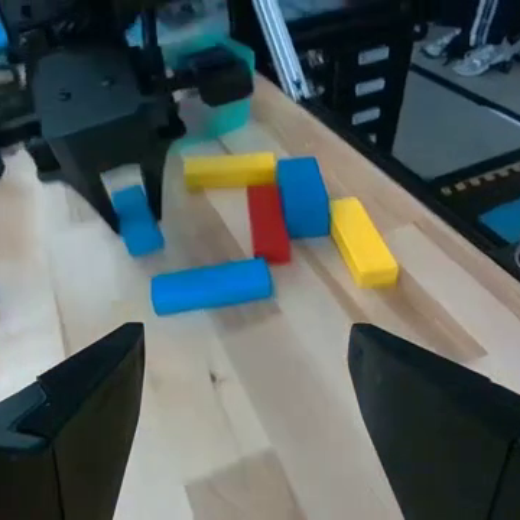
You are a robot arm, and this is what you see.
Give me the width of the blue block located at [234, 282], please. 2.6cm.
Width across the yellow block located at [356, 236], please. 2.9cm.
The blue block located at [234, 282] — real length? 7.5cm.
